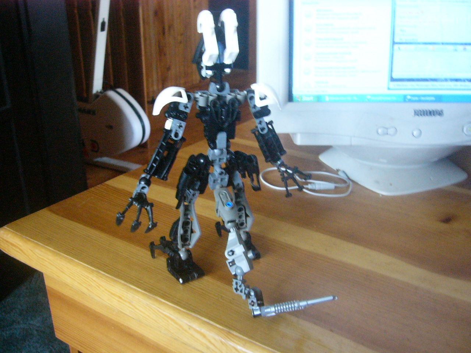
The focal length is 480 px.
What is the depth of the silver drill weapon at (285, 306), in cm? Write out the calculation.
Edge pixels: (233, 279), (336, 299)
Real span ≈ 8.7 cm
Span in pixels = √((336 − 233)² + (299 − 279)²) = 105 px
Depth = focal length × real span / span in pixels = 480 × 8.7 / 105 = 39.8 cm
